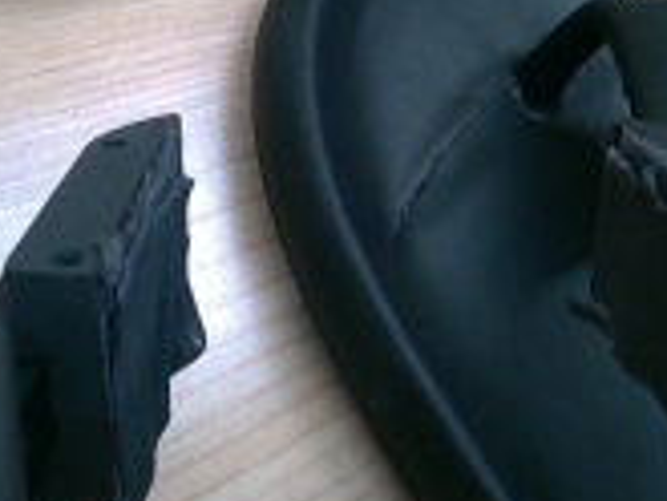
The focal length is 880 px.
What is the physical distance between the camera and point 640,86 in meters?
0.16

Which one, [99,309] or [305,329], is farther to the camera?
[305,329]

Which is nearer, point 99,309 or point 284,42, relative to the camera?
point 99,309

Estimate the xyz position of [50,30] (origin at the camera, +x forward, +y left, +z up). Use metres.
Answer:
(0.173, 0.057, 0.045)

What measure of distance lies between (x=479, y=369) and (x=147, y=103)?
3.28 inches

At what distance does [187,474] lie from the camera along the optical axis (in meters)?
0.16

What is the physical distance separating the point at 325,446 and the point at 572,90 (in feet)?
0.30

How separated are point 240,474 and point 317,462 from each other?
0.01 metres

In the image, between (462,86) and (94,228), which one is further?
(462,86)

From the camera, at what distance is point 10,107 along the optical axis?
0.17 m

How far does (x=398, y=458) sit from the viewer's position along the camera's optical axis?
0.16m

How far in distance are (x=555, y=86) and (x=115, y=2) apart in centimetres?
9.6

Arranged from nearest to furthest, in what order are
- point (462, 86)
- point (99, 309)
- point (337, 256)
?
point (99, 309) < point (337, 256) < point (462, 86)

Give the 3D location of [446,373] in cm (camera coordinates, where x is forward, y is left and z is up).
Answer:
(16.1, -2.0, -2.2)

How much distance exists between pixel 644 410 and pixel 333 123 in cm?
8.1

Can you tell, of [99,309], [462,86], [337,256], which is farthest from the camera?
[462,86]

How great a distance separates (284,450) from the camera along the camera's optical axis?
16.4 centimetres

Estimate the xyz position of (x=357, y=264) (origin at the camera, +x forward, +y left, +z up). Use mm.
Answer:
(163, -4, -2)

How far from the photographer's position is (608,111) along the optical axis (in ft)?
0.64

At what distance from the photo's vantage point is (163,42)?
0.596 feet

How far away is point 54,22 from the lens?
174 mm

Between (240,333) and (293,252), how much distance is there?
0.02m

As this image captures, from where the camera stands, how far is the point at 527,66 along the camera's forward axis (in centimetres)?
18.9
